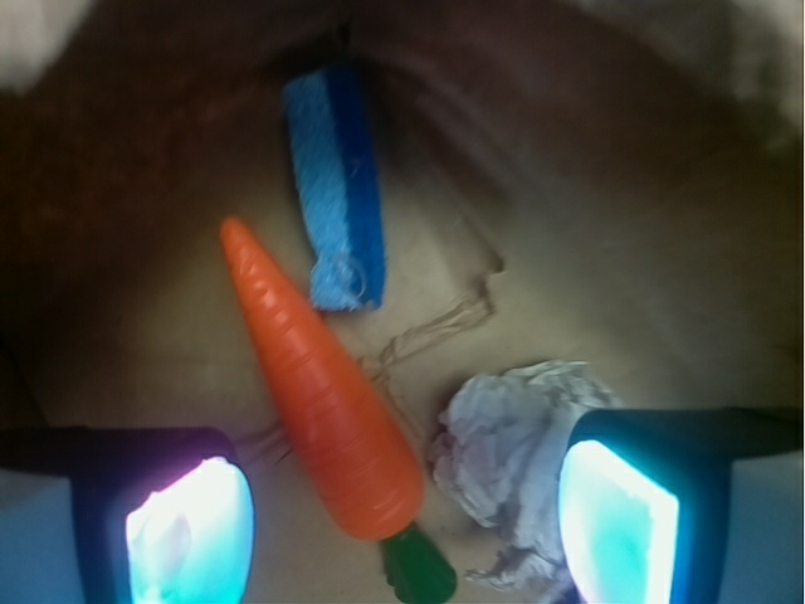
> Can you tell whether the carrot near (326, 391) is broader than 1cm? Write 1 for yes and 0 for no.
1
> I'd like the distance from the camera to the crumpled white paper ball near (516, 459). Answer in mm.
105mm
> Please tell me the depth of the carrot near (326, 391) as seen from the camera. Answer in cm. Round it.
11cm
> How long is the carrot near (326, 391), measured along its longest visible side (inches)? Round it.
4in
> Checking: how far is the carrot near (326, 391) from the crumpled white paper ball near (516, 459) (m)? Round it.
0.05m
